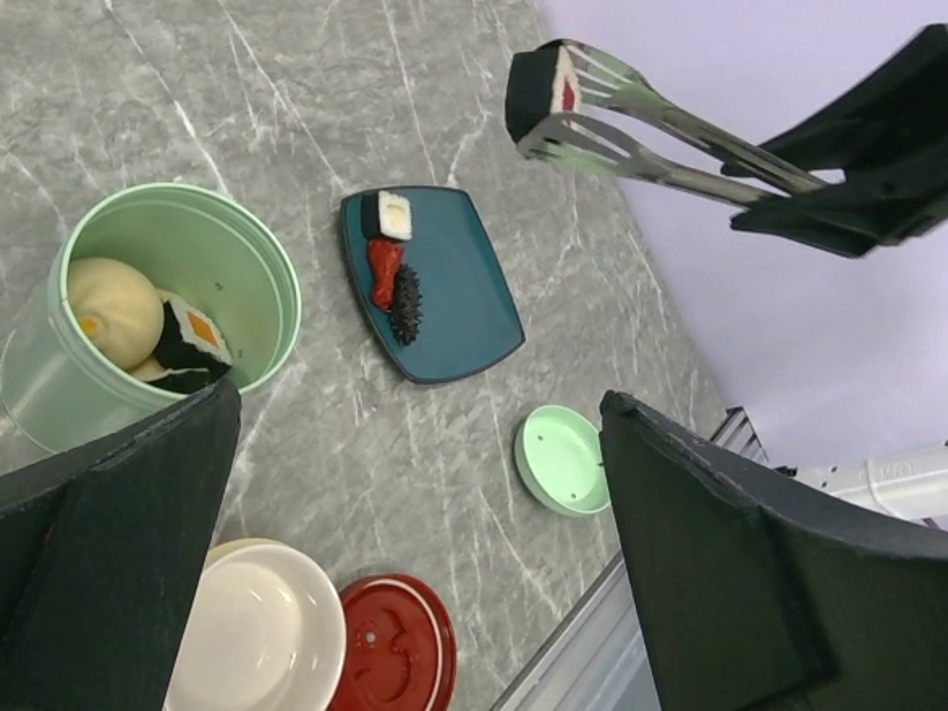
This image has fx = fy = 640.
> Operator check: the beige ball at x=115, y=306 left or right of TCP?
The answer is left.
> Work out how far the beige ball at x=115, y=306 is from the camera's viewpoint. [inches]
Its depth is about 11.9 in.
